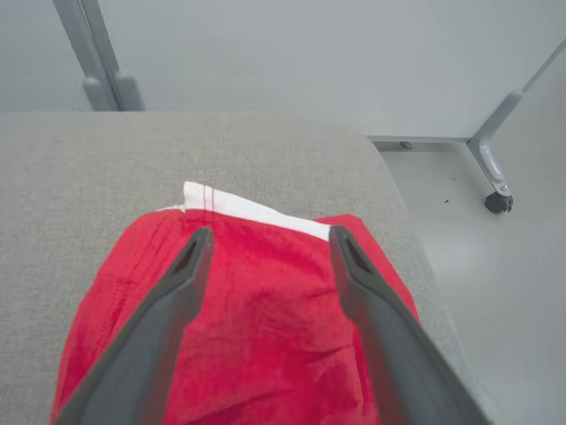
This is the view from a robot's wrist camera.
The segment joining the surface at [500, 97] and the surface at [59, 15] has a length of 92cm.
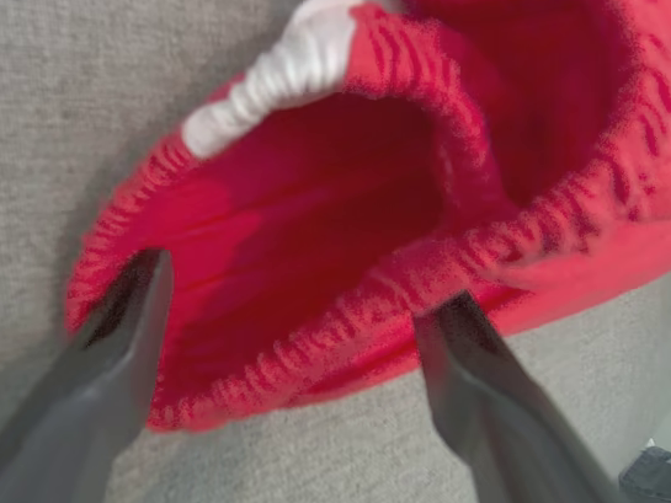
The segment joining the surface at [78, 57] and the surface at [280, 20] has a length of 4cm.
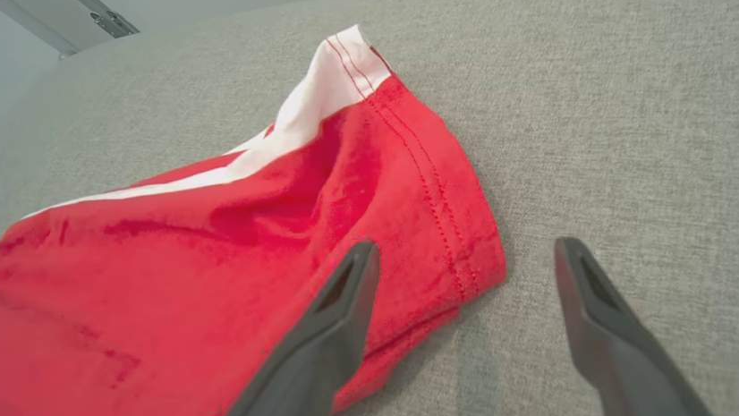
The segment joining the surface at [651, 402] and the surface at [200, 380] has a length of 15cm.
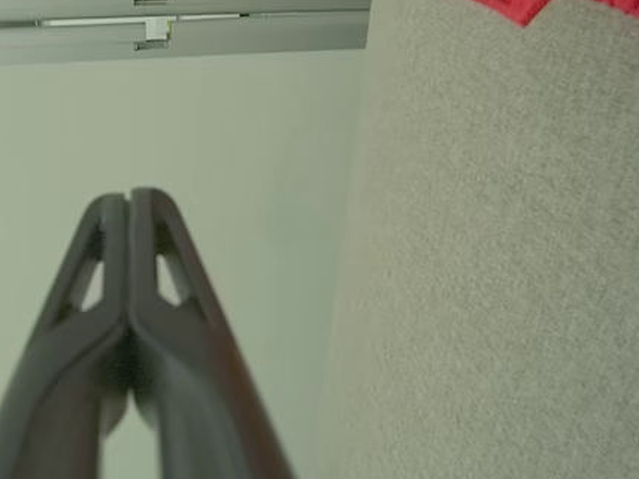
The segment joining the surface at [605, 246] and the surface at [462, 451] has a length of 12cm.
